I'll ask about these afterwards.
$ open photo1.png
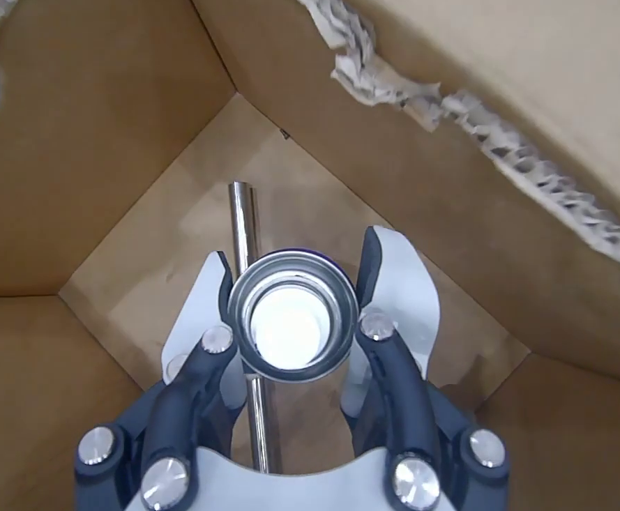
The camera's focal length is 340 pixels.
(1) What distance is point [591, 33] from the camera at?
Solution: about 3.2 in
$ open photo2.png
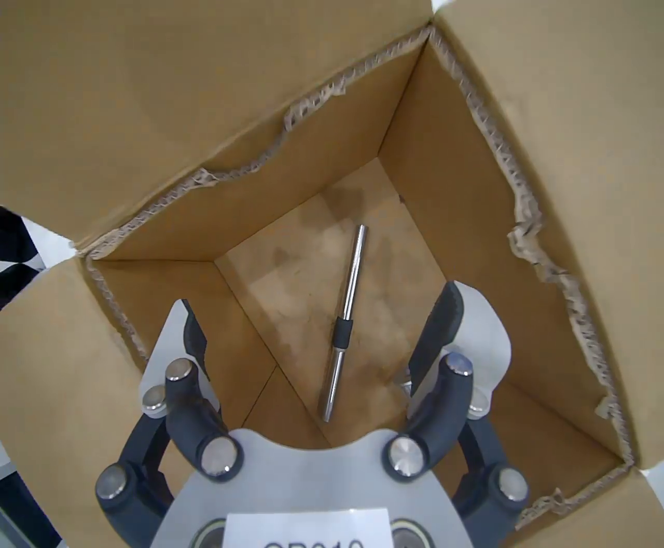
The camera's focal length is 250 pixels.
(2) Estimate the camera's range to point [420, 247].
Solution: about 10.8 in
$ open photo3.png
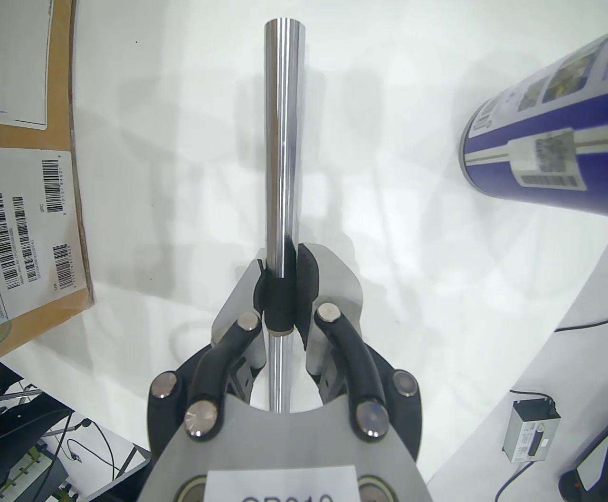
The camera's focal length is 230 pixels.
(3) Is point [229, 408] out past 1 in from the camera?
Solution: yes
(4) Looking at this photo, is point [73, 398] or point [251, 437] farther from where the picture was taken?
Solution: point [73, 398]
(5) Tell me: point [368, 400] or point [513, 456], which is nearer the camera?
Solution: point [368, 400]
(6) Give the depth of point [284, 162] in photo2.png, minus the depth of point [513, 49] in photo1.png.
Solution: 3.5 in
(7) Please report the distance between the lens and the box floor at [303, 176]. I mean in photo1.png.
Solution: about 9.8 in
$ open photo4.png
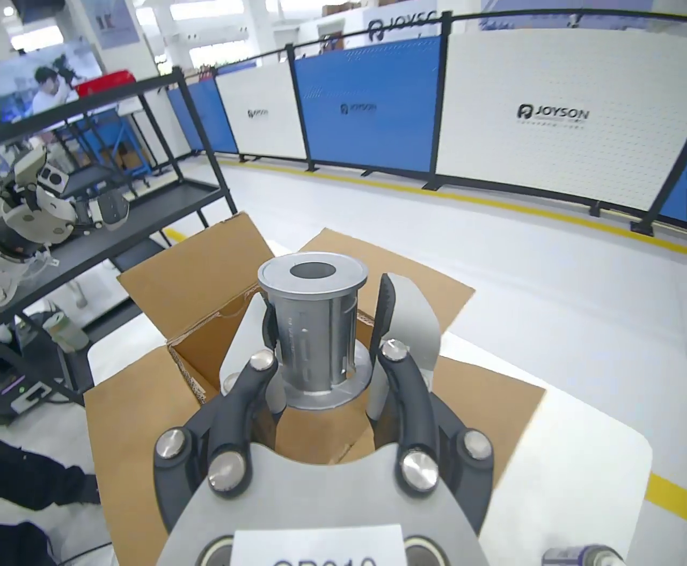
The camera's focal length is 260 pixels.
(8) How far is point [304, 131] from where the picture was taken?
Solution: about 108.2 in
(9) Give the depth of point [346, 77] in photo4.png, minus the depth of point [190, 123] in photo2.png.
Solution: 80.1 in
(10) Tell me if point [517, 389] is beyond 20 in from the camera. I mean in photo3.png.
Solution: yes
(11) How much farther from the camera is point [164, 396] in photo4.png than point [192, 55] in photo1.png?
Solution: 4.6 in
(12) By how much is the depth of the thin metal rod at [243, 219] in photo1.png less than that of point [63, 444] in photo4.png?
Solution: 30.9 in
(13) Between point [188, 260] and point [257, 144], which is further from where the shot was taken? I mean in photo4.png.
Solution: point [257, 144]
